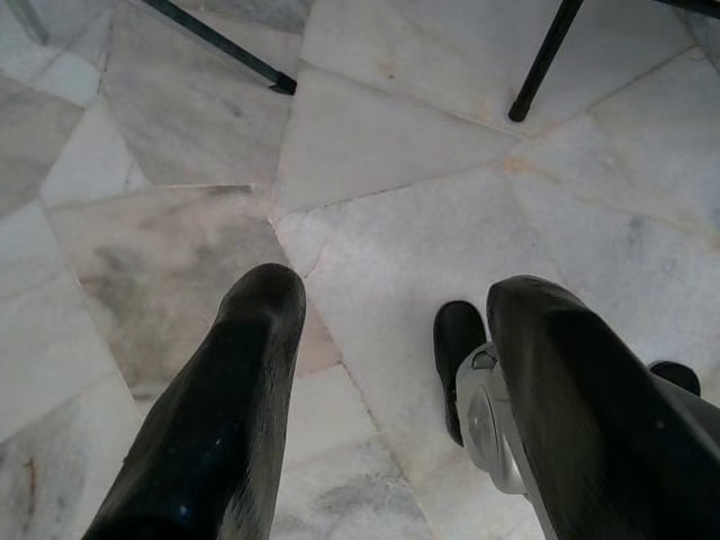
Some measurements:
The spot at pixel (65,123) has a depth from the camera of 723 millimeters.
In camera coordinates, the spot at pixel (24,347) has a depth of 704 millimeters.
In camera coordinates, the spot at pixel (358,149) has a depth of 667 millimeters.
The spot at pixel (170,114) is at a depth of 702 millimeters.
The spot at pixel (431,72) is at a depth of 665 millimeters.
